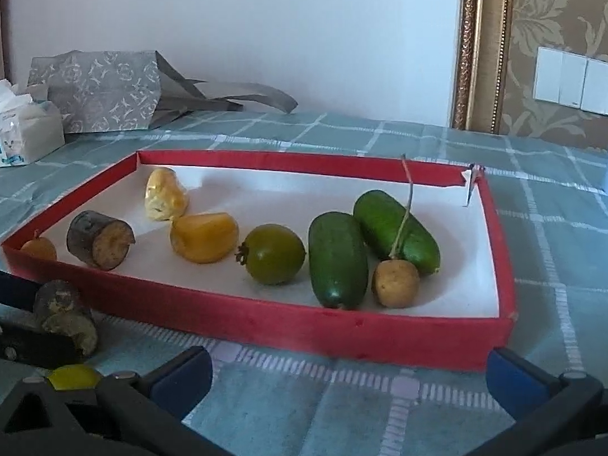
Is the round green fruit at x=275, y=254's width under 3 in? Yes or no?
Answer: Yes.
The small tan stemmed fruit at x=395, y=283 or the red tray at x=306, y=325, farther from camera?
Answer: The small tan stemmed fruit.
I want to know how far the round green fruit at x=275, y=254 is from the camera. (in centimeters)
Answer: 22.9 cm.
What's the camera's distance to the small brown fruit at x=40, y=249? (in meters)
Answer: 0.225 m.
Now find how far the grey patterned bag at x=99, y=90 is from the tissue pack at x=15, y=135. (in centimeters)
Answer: 15.1 cm.
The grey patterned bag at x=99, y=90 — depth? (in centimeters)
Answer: 51.9 cm.
